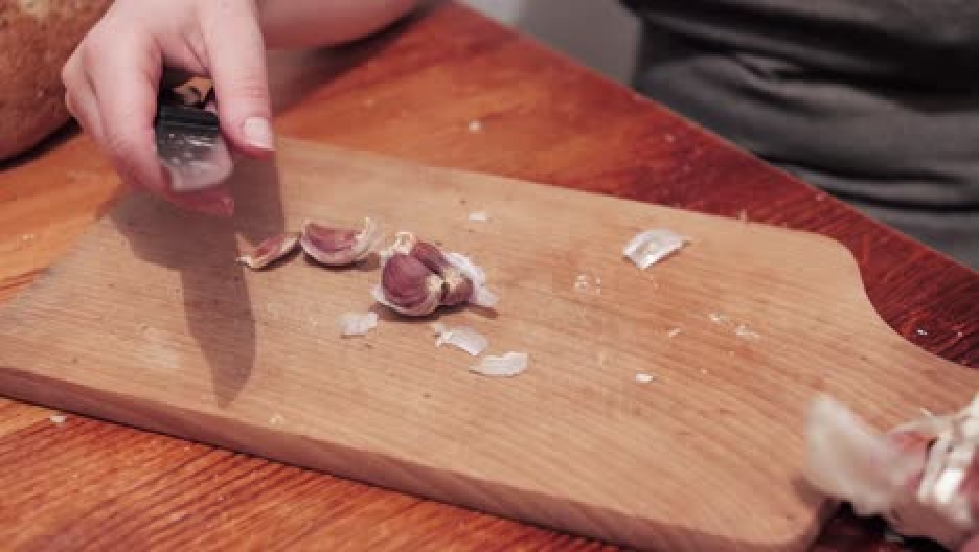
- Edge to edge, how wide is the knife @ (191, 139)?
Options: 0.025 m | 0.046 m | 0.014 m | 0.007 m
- 0.025 m
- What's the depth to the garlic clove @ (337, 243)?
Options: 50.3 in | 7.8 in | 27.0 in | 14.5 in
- 27.0 in
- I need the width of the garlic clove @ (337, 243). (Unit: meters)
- 0.015 m
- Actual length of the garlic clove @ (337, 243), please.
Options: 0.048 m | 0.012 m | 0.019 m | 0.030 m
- 0.030 m
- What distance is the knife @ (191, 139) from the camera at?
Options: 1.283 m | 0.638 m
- 0.638 m
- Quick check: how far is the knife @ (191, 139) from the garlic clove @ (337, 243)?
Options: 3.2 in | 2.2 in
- 3.2 in
